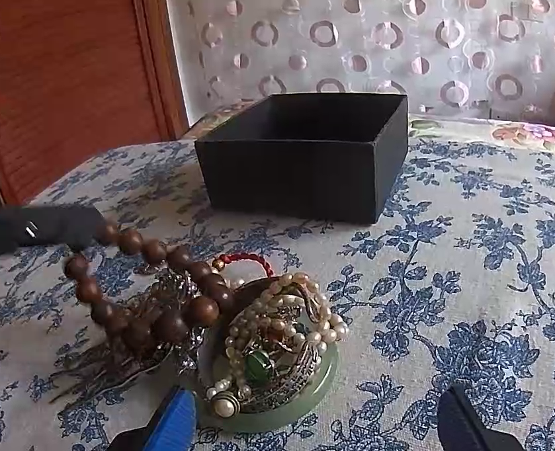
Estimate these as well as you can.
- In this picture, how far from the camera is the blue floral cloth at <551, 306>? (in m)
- 0.172 m
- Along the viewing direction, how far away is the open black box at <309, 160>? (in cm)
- 25.1 cm
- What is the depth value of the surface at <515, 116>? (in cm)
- 180.4 cm
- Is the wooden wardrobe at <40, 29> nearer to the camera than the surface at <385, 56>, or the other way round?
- the wooden wardrobe at <40, 29>
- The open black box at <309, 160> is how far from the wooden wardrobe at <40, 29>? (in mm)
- 1044 mm
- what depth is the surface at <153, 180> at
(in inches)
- 15.4 in
